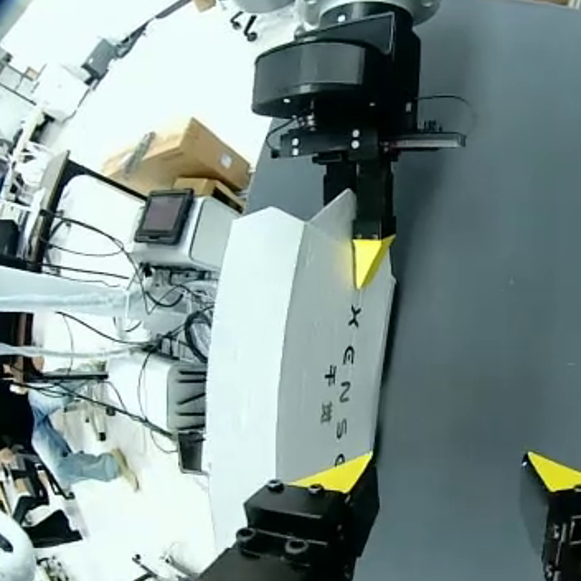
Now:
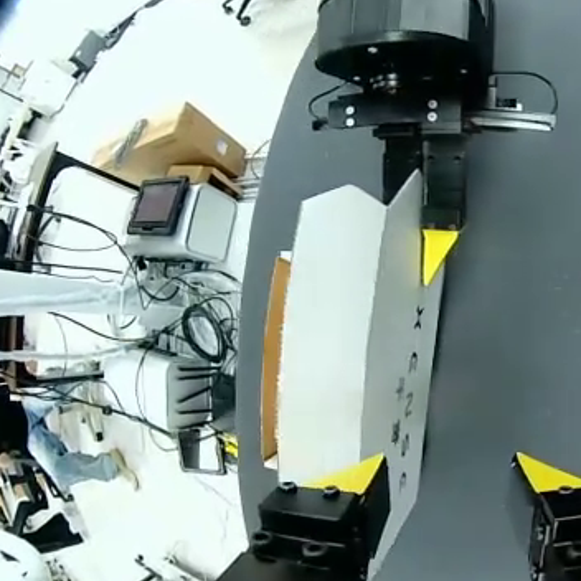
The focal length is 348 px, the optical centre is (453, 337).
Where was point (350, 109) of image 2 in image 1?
[295, 141]
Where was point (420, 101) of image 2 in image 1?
[346, 131]
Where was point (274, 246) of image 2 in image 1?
hidden
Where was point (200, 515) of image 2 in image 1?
[197, 517]
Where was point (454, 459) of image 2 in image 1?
[407, 453]
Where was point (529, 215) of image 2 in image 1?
[481, 223]
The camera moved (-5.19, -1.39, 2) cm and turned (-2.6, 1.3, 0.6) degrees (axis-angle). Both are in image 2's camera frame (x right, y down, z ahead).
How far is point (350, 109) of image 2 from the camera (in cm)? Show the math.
In image 1: (295, 141)
Lens distortion: too large to triangulate
Depth ≈ 15.1 cm
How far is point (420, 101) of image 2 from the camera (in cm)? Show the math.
In image 1: (346, 131)
Lens distortion: too large to triangulate
Depth ≈ 14.6 cm
